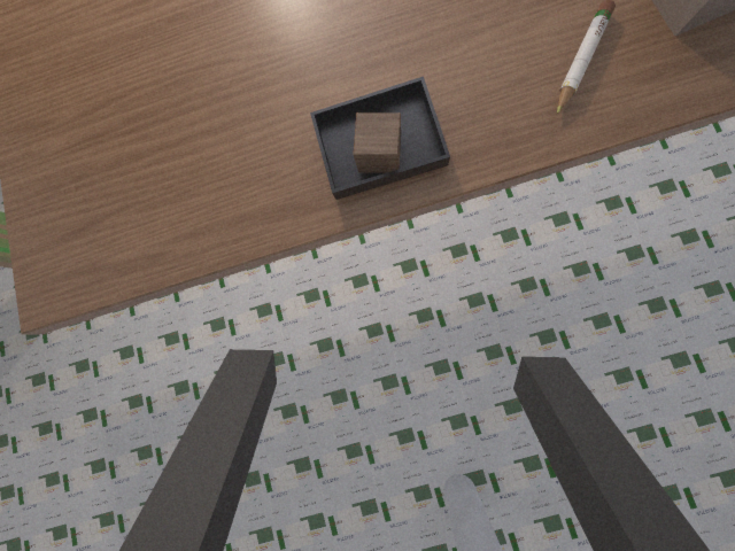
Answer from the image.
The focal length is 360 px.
For this image, determine the depth of the tray at [412, 142].
=> 40.5 cm
The marker at [586, 52] is less than 22 cm from camera, true?
=> no
Depth estimate for the cube at [377, 141], please.
=> 36.1 cm
what depth is point [400, 431] at
=> 106.4 cm
please estimate depth for point [79, 398]
=> 117.9 cm
distance the tray at [412, 142] and the cube at [377, 141]
=> 6.2 cm
